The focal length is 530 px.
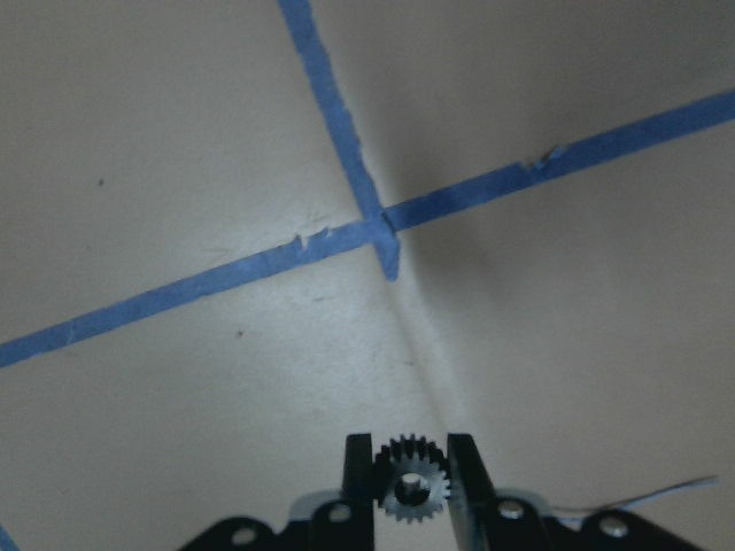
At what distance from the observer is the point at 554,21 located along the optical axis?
17.1 cm

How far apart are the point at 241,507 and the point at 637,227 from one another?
0.690 ft

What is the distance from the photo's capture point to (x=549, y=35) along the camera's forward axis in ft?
0.565

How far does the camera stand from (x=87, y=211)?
0.205m

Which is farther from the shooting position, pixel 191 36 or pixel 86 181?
pixel 86 181

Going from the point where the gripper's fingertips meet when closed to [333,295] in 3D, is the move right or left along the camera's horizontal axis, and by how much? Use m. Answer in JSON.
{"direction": "left", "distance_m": 0.026}

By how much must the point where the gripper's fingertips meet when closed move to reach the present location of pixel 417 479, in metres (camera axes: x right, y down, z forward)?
(0.001, -0.005, -0.021)

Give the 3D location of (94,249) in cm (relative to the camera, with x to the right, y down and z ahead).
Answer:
(-10.9, -1.0, 21.1)

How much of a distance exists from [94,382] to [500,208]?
18.6 cm

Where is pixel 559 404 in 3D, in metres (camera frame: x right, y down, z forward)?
(0.078, 0.053, 0.219)

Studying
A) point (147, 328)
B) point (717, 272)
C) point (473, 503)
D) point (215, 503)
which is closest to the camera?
point (473, 503)

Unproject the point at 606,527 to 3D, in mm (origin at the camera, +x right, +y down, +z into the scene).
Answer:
(47, 50, 105)

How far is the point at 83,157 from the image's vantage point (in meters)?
0.198

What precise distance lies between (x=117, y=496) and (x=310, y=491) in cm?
9.5

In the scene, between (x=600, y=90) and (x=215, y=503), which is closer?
(x=600, y=90)

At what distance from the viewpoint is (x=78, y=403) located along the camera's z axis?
238 mm

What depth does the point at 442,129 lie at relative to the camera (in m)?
0.185

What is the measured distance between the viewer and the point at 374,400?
0.225 m

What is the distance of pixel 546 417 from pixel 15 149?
0.232m

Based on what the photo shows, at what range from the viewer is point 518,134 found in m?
0.184

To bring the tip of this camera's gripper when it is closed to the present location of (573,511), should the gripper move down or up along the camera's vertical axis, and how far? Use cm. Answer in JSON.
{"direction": "down", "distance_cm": 4.8}

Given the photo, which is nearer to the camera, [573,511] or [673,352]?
[673,352]

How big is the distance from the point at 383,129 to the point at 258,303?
8.4 centimetres

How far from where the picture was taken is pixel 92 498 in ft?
0.844

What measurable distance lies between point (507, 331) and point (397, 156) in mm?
80

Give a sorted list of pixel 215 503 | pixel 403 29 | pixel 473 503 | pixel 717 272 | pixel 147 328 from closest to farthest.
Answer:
pixel 473 503 → pixel 403 29 → pixel 717 272 → pixel 147 328 → pixel 215 503

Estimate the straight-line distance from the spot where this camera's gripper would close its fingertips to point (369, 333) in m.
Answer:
0.065
